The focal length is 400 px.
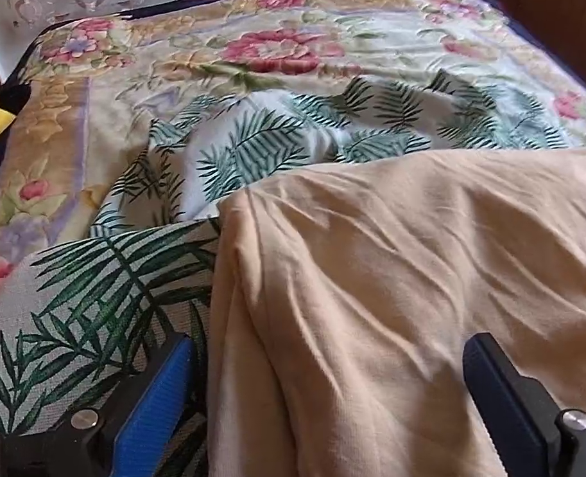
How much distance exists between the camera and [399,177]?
0.509 feet

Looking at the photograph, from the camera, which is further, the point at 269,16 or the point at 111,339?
the point at 269,16

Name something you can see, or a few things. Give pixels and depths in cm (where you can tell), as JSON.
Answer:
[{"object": "floral quilt", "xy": [274, 53], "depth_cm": 79.0}, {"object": "bed", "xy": [490, 43], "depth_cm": 88.0}, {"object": "palm-leaf printed sheet", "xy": [338, 127]}, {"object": "beige garment", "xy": [499, 288], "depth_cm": 12.4}]

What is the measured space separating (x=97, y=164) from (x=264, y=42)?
49.9cm

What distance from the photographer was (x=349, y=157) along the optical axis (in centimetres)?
52.0

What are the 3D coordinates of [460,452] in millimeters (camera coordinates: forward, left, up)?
(89, -44, -58)

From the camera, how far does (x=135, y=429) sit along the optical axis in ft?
0.24

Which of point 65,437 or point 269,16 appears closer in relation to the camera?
point 65,437

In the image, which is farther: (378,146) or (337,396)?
(378,146)

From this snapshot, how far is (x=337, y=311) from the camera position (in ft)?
0.39

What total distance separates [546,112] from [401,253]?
756mm

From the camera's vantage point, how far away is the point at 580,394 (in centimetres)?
9.9

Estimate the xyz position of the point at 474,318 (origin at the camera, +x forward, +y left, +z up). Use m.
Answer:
(0.117, -0.058, -0.026)

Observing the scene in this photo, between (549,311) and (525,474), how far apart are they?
0.239ft

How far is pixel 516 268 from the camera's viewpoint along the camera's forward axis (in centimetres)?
12.8

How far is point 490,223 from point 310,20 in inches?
37.28

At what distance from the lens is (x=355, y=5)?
976mm

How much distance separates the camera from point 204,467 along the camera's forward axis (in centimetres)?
10.2
